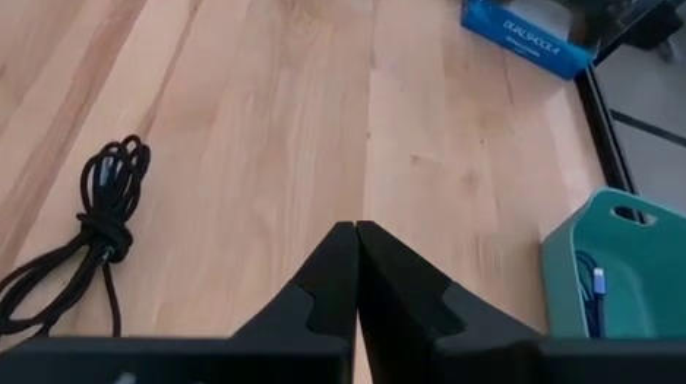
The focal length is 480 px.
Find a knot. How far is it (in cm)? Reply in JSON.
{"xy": [104, 227], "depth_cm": 29.2}
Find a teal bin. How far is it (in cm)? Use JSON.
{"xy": [673, 300], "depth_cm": 42.5}
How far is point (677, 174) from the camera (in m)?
2.014
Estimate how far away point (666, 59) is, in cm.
257.6
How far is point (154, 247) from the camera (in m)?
0.325
